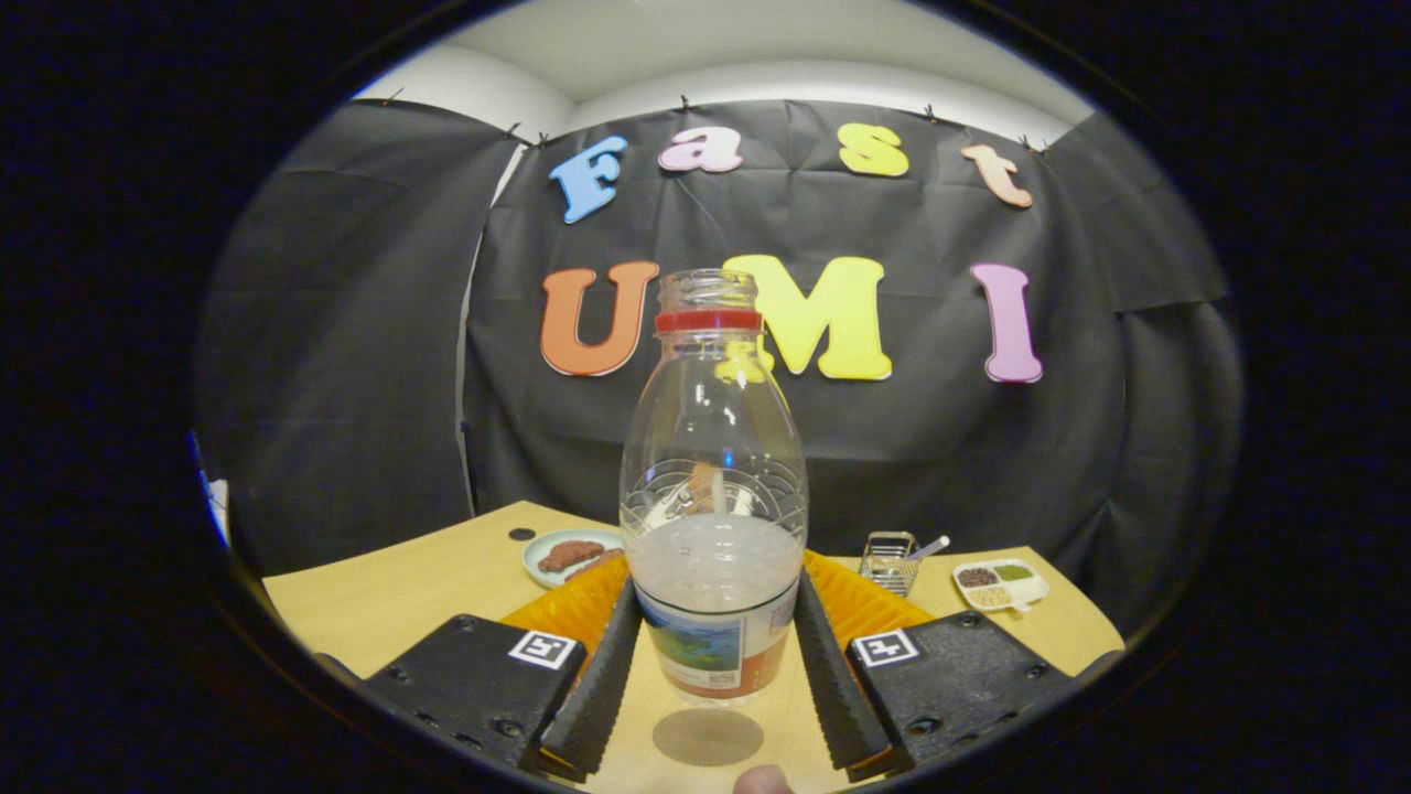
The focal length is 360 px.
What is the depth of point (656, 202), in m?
0.795
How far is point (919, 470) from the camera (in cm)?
60.4
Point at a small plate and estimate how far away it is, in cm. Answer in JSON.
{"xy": [600, 536], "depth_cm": 57.2}
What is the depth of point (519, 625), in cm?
7.6
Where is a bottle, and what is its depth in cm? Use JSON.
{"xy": [712, 486], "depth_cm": 9.3}
